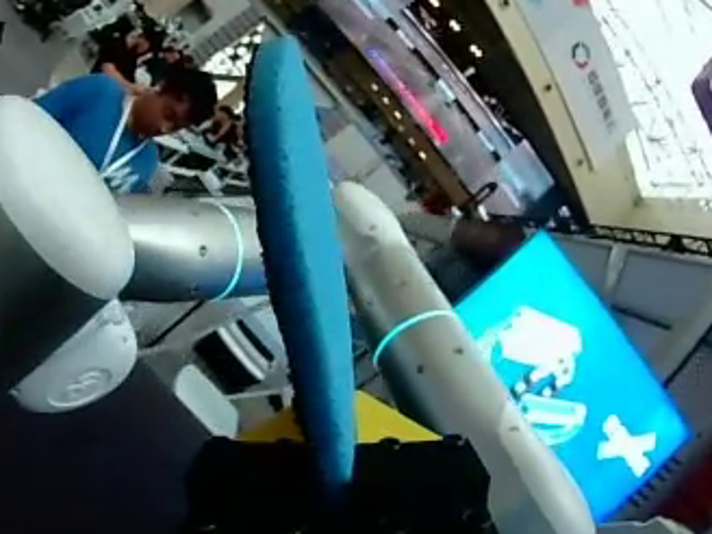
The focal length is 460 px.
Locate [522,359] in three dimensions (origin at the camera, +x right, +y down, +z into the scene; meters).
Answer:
(0.548, 0.314, 1.436)

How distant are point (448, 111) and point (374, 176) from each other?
55.56 inches

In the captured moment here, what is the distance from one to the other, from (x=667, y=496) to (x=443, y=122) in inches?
211.77

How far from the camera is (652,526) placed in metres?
0.412

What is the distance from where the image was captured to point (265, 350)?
3.069 m

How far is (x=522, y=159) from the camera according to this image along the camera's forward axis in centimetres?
602.9

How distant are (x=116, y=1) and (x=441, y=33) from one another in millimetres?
4917

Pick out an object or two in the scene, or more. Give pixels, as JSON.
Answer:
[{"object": "tall blue foam insole", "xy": [304, 272]}]

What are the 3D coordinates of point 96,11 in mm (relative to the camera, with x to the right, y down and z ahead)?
(-3630, -3462, 4914)

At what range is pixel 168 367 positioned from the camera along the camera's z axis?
190.4 centimetres

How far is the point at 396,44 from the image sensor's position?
5939 millimetres

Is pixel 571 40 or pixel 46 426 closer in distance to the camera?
pixel 46 426

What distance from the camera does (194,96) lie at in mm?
1318

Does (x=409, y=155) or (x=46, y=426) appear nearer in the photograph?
(x=46, y=426)

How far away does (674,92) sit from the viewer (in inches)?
194.21

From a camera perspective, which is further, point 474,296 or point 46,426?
point 474,296

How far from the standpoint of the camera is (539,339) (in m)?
1.436

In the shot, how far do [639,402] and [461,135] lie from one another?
5.237 metres
